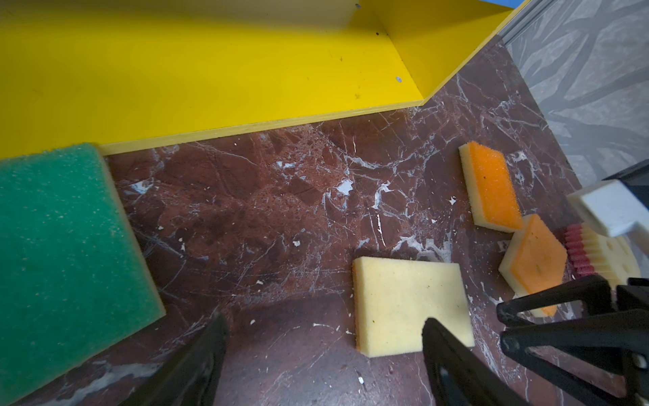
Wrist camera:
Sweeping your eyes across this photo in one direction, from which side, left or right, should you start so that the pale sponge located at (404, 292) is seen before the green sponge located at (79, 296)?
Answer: Right.
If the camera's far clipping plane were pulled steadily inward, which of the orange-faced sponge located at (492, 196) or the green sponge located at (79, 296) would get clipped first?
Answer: The orange-faced sponge.
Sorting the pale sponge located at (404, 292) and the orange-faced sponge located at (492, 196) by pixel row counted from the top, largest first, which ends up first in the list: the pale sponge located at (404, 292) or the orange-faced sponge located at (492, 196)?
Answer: The pale sponge.
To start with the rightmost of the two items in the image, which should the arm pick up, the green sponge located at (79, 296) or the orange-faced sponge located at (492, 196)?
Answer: The orange-faced sponge.
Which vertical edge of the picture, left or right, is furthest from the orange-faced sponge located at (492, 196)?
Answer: Left.
